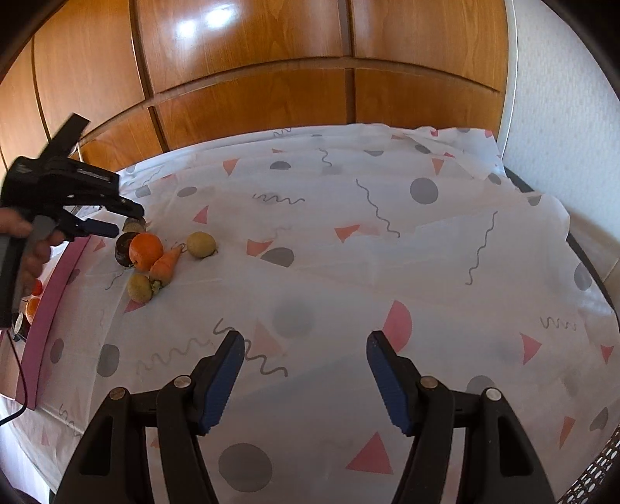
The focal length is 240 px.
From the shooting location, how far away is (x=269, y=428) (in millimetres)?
111

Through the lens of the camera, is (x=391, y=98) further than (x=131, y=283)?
Yes

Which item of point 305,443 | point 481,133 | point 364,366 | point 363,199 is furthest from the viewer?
point 481,133

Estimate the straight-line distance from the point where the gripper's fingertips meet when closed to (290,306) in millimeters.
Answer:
42

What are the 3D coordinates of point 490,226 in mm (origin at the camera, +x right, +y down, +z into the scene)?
(178, -42, 175)

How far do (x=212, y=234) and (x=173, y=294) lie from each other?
78 mm

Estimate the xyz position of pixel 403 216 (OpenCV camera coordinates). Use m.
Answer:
(0.096, -0.052, 0.212)

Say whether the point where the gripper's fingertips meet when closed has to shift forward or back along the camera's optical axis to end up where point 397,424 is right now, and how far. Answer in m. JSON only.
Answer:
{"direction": "back", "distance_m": 0.063}

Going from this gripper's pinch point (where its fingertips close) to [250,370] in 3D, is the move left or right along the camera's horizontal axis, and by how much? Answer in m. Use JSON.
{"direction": "left", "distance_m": 0.035}

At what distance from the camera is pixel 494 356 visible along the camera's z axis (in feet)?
0.39

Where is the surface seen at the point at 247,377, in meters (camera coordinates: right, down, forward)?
(-0.036, 0.066, 0.135)

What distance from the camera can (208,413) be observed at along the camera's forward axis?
2.56 inches

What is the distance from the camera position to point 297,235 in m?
0.22

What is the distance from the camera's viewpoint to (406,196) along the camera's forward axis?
0.717 ft

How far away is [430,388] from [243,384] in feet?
0.35

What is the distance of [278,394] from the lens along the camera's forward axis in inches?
4.94

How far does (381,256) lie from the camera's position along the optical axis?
0.627 feet

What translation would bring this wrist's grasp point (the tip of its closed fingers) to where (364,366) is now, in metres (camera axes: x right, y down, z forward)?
(0.035, 0.021, 0.003)

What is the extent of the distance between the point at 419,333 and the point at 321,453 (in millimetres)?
96

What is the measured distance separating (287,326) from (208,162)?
13.48 inches

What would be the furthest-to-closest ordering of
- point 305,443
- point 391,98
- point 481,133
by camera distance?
point 391,98, point 481,133, point 305,443

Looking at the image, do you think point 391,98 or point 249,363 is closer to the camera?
point 249,363

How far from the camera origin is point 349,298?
0.17m

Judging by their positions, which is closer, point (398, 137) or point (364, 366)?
point (364, 366)

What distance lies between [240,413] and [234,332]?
5.4 cm

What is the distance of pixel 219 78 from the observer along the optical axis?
1.001 ft

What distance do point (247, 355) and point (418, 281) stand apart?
138 mm
